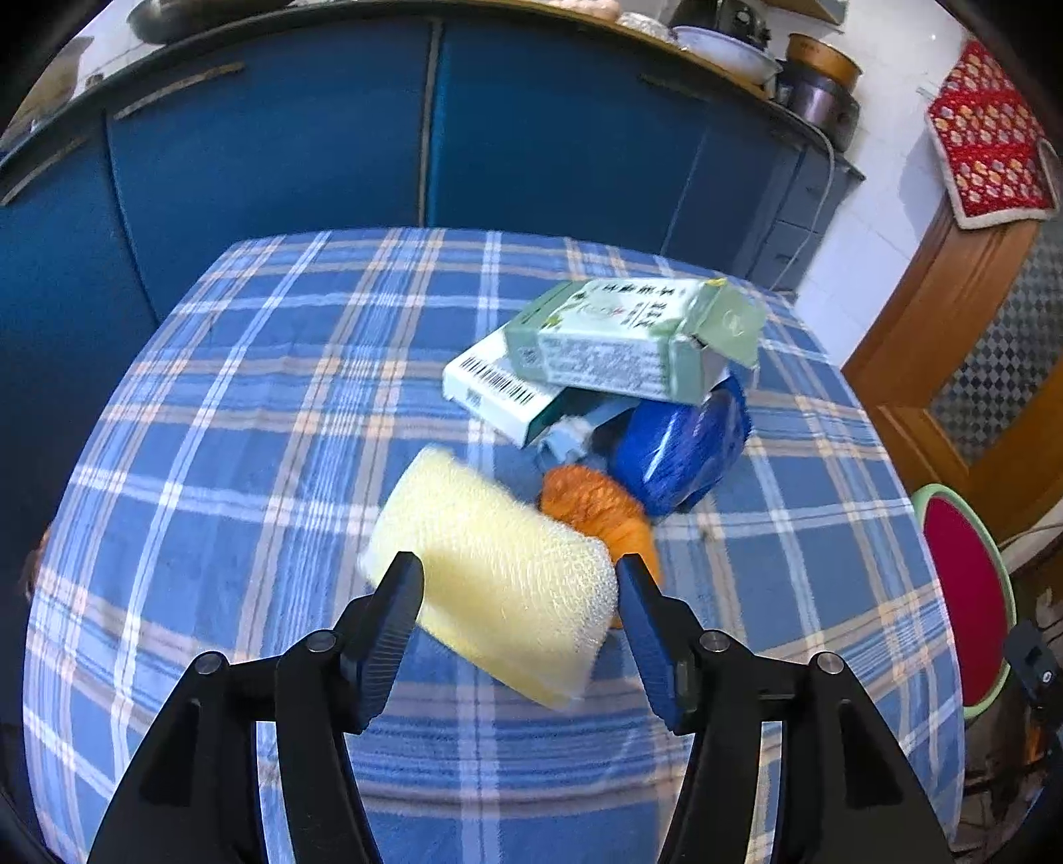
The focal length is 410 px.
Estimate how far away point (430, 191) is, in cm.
43.0
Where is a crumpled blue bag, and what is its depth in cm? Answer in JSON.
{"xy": [685, 446], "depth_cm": 15.1}
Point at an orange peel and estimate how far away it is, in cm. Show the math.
Location: (592, 509)
Edges: (545, 473), (657, 549)
Size in pixels = sqrt((657 - 545)^2 + (549 - 473)^2) = 135 px
Real size: about 5.1 cm
Distance from the camera = focal length * real size / size in pixels = 410 * 5.1 / 135 = 15.5 cm
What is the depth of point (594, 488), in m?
0.148
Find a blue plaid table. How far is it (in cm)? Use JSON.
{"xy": [266, 399], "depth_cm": 18.3}
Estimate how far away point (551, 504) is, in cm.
15.2
